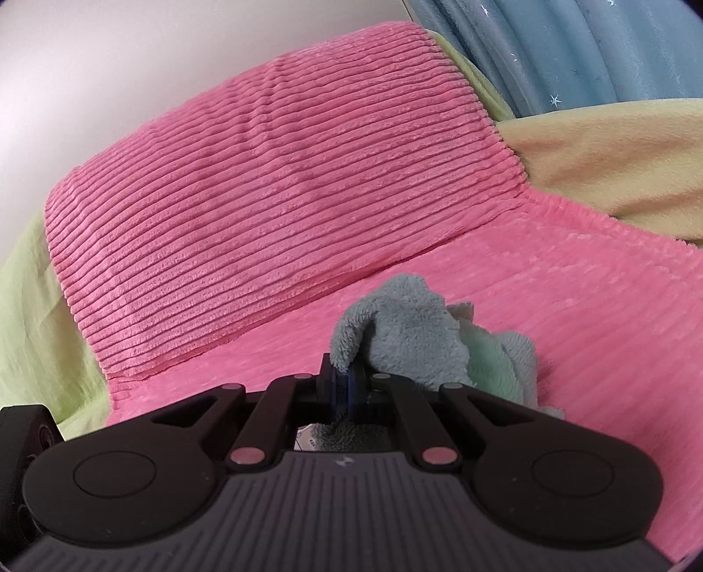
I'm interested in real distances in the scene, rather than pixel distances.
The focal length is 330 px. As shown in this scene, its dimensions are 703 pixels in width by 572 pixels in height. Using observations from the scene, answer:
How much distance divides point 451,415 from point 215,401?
0.064 metres

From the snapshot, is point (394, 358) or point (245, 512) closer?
point (245, 512)

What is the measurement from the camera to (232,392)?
0.275 ft

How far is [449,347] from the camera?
115 mm

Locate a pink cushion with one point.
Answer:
(273,185)

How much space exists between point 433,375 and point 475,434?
0.046m

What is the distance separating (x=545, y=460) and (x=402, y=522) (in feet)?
0.102

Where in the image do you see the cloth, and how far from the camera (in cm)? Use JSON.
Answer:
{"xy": [404, 333], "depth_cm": 11.5}

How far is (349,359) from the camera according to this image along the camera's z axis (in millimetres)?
115

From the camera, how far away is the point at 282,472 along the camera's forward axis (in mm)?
52

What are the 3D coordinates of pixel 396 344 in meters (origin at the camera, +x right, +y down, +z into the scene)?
(0.014, 0.017, 0.114)

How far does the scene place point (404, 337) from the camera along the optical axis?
0.114 m

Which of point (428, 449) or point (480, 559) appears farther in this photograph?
point (428, 449)

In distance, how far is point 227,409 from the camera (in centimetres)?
7.5

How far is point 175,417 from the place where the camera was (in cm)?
7.0

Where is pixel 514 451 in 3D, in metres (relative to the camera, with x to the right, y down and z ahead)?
(0.032, 0.031, 0.054)

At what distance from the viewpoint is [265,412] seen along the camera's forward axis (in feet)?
0.245
